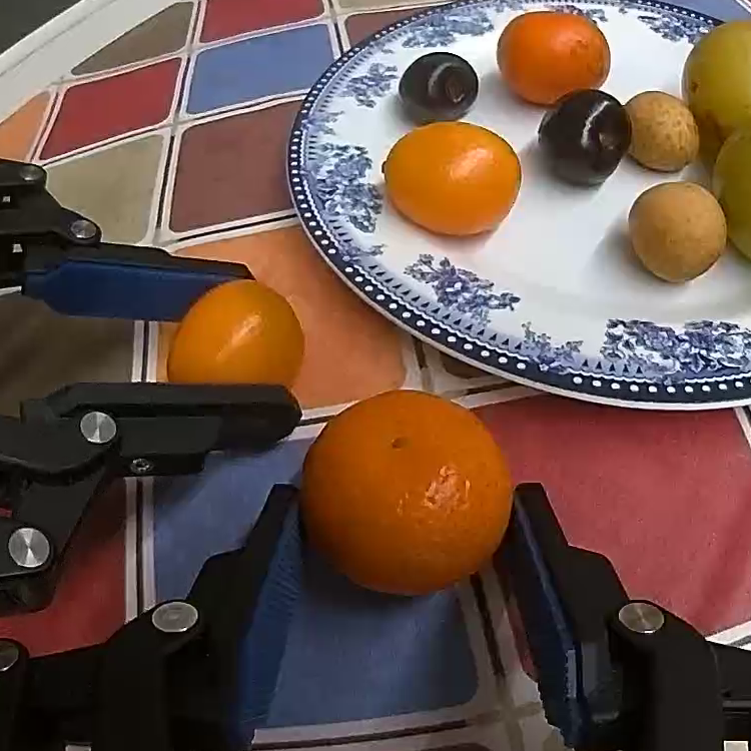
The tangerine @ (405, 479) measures four centimetres across.
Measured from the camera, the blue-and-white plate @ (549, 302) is fifteen centimetres away.
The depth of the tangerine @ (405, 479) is ten centimetres.
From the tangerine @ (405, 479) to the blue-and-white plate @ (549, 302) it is seven centimetres.
